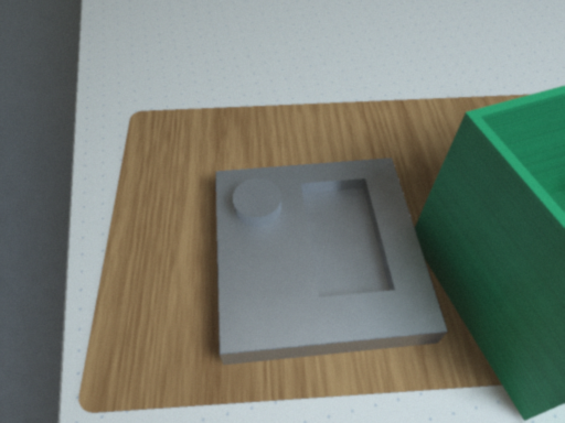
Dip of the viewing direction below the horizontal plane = 55 deg
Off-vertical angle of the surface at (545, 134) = 0 deg
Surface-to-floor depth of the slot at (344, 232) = 0.5 inches
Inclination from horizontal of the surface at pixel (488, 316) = 90 deg
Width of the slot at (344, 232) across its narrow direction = 2.1 inches
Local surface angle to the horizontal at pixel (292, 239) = 0 deg
